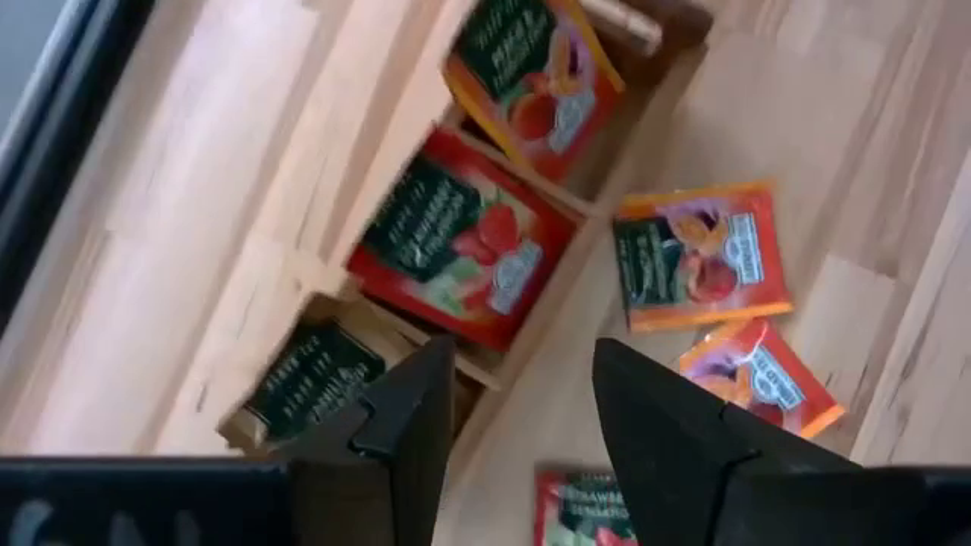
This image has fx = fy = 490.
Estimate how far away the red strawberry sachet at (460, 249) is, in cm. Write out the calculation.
True size ≈ 6.6 cm
Edges: (420, 316), (507, 175)
Apparent size = √((507 - 420)² + (316 - 175)²) = 166 px
Depth = focal length × true size / apparent size = 490 × 6.6 / 166 = 19.5 cm
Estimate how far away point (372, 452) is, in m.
0.06
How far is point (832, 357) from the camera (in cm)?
23.2
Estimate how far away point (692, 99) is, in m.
0.24
